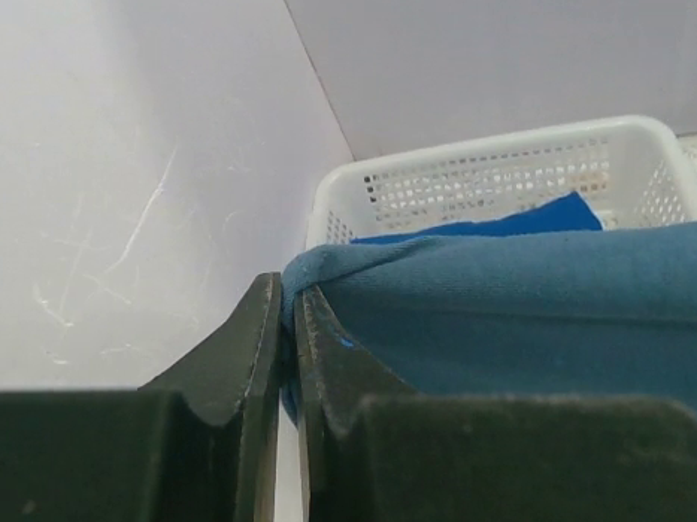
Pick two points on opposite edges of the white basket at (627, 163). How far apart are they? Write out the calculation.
True size ~ 35.0 cm
Edge pixels: (318, 190), (693, 168)
Apparent size = sqrt((693 - 318)**2 + (190 - 168)**2) = 376 px
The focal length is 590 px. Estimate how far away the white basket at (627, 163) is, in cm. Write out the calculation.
Distance = focal length * true size / apparent size = 590 * 35.0 / 376 = 54.9 cm
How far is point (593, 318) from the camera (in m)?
0.17
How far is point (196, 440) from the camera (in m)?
0.05
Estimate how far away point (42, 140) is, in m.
0.30
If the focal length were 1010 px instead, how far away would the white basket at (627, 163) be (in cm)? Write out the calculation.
Distance = focal length * true size / apparent size = 1010 * 35.0 / 376 = 94.0 cm
